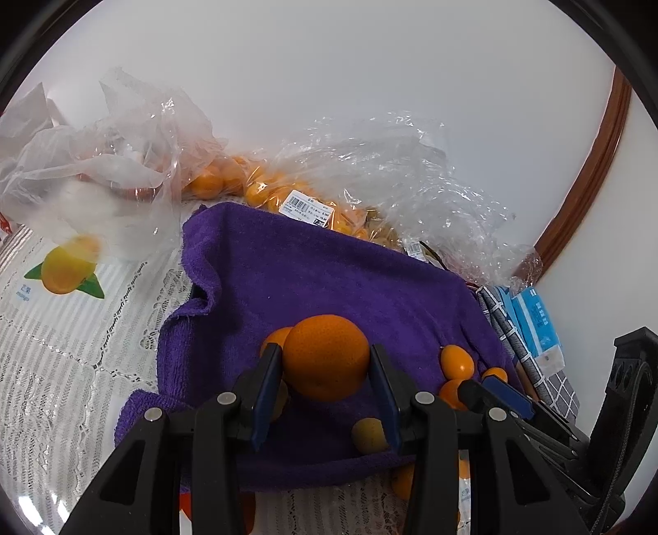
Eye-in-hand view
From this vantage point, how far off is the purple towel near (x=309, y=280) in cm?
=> About 23.3 centimeters from the camera.
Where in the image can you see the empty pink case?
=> I'd need a view that shows the empty pink case, and this one doesn't.
